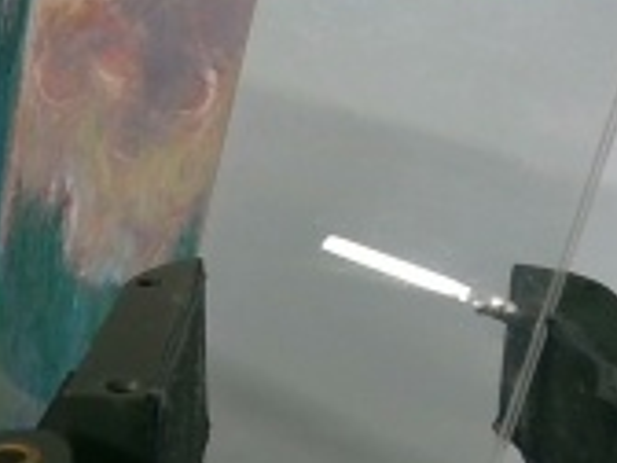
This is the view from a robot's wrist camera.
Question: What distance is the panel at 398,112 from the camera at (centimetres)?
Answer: 10.4

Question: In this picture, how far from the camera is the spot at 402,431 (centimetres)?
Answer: 11.5

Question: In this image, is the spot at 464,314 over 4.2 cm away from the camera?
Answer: Yes.

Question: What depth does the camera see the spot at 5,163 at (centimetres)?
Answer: 16.2

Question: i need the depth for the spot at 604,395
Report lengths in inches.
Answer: 3.1

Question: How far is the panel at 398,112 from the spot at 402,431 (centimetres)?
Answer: 4.6

